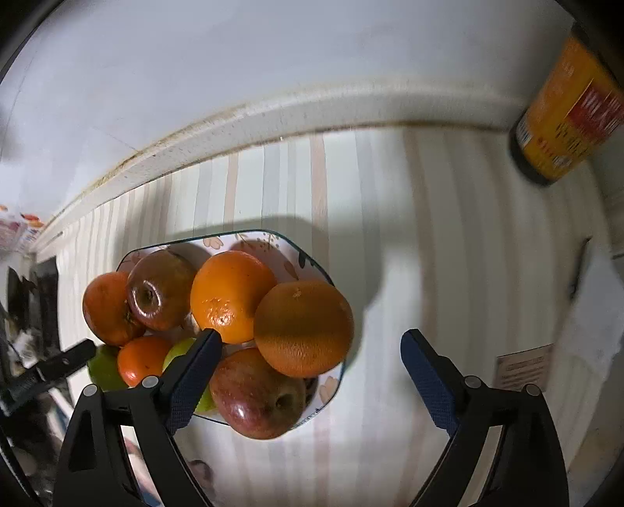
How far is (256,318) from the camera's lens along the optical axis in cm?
12.1

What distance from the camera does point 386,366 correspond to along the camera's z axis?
0.161m

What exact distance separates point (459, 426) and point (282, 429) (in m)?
0.111

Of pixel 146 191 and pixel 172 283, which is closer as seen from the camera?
pixel 172 283

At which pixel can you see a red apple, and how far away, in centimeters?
[257, 394], 11.7 centimeters

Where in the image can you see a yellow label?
(566,113)

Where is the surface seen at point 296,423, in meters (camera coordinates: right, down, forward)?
(-0.010, 0.111, 0.143)

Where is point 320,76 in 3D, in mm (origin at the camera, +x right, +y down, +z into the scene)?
(7, -141, 140)

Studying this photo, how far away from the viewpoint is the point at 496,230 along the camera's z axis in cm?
15.0

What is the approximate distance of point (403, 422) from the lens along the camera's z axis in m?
0.152

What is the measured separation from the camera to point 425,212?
166 millimetres

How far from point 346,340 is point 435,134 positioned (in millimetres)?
185

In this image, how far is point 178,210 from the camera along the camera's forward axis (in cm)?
22.4

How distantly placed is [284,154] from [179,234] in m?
0.131

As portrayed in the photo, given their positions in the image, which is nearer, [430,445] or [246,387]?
[246,387]

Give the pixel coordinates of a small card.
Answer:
[525, 367]

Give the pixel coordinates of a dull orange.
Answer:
[303, 328]

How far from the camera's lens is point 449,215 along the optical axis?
161 millimetres

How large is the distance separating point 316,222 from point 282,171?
2.29 inches

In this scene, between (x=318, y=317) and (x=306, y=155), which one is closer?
(x=318, y=317)

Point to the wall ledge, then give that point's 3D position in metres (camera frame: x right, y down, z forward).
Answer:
(273, 113), at (-0.031, -0.125, 0.169)

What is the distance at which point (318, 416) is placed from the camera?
6.63 inches
